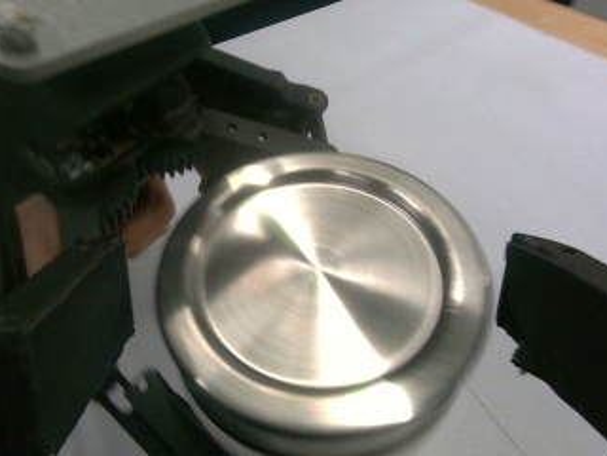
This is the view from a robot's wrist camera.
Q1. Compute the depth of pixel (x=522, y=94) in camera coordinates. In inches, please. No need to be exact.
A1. Estimated at 14 inches.

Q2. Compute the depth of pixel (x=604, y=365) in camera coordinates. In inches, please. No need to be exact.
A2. Its depth is about 3 inches.

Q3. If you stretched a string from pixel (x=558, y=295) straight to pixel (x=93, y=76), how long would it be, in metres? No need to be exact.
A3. Around 0.13 metres, point to point.

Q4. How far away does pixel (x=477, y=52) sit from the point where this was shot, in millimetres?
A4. Pixel (x=477, y=52) sits about 404 millimetres away.

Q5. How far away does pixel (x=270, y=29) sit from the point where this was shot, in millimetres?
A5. 458 millimetres or so.

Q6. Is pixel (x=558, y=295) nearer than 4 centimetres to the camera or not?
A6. No.

